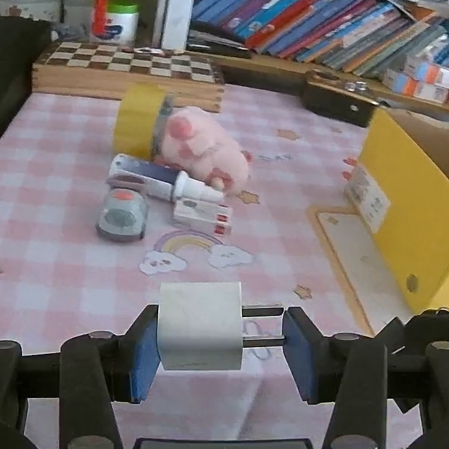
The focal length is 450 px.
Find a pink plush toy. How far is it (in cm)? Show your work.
Location: (202, 151)
Opposite edges: (165, 128), (249, 169)
Apparent size = sqrt((249 - 165)^2 + (169 - 128)^2) = 93 px
Physical size ≈ 9.8 cm
Distance = focal length * physical size / apparent size = 450 * 9.8 / 93 = 47.4 cm
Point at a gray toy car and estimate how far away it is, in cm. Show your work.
Location: (121, 220)
Opposite edges: (117, 241), (130, 190)
Apparent size = sqrt((130 - 117)^2 + (241 - 190)^2) = 53 px
Physical size ≈ 4.6 cm
Distance = focal length * physical size / apparent size = 450 * 4.6 / 53 = 39.1 cm
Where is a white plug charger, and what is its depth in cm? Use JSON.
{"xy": [200, 328], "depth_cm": 13.6}
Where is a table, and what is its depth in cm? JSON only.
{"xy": [47, 243], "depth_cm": 37.0}
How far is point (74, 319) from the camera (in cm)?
31.3
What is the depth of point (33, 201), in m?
0.413
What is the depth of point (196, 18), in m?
0.798
